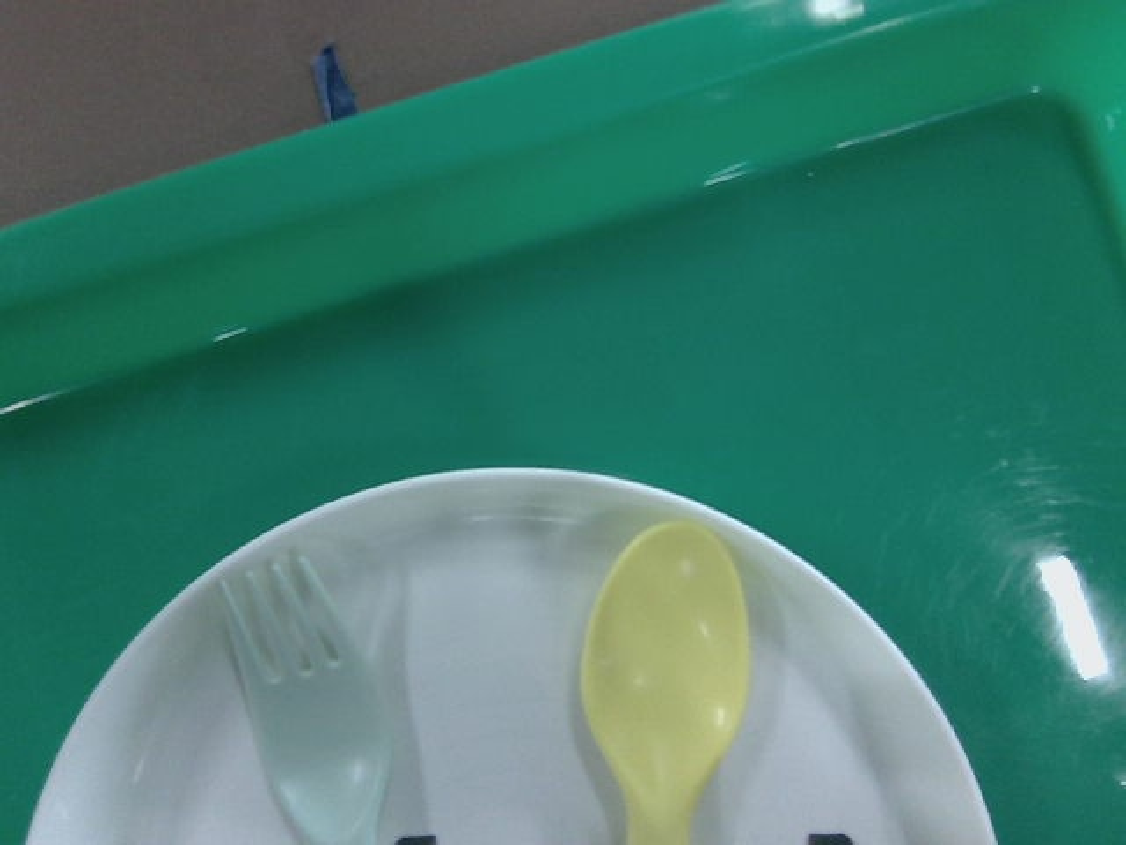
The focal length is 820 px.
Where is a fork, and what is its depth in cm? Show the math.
Location: (310, 694)
Endpoints: (249, 720), (375, 687)
Apparent size = √((375 - 249)² + (720 - 687)²) = 130 px
True size ≈ 2.6 cm
Depth = focal length · true size / apparent size = 820 · 2.6 / 130 = 16.4 cm
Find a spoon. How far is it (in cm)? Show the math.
Location: (665, 655)
Endpoints: (581, 683), (748, 683)
Apparent size = 748 - 581 = 167 px
True size ≈ 3.4 cm
Depth = focal length · true size / apparent size = 820 · 3.4 / 167 = 16.7 cm
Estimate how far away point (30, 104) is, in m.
0.176
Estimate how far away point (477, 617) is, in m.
0.171
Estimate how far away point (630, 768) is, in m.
0.165
